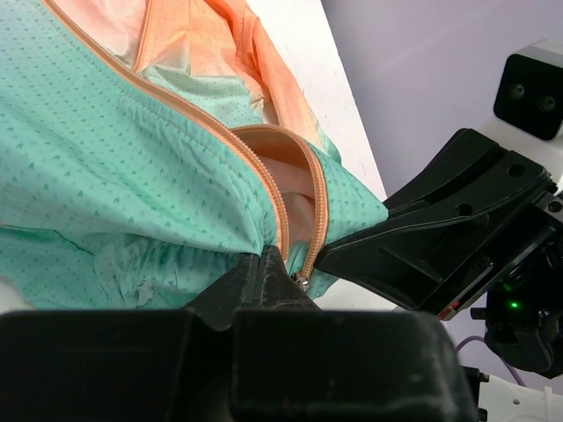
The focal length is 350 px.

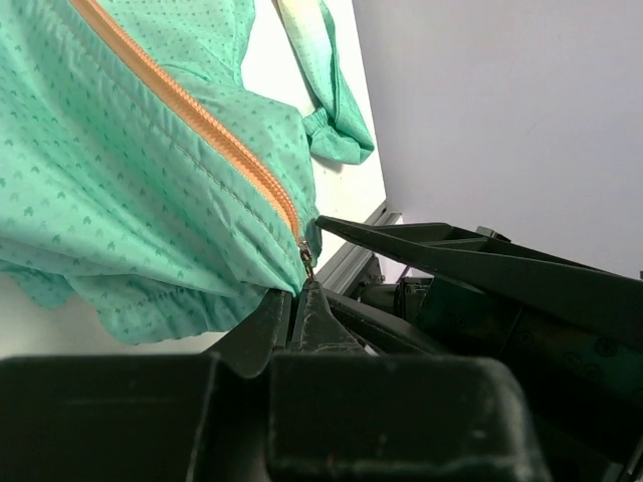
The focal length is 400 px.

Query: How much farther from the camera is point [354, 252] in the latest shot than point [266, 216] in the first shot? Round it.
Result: 44 centimeters.
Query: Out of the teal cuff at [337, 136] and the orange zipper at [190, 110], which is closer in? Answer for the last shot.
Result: The orange zipper.
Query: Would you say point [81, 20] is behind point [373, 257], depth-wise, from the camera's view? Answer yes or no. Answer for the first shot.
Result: Yes.
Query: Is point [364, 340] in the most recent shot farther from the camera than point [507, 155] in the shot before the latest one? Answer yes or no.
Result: No.
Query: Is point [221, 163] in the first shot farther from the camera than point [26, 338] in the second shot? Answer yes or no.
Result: No.
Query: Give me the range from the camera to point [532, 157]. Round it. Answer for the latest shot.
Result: ~66 centimeters.
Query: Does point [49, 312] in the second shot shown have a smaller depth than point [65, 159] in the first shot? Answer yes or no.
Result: No.
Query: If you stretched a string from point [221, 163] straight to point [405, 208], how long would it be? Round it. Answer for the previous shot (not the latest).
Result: ~10 centimeters.
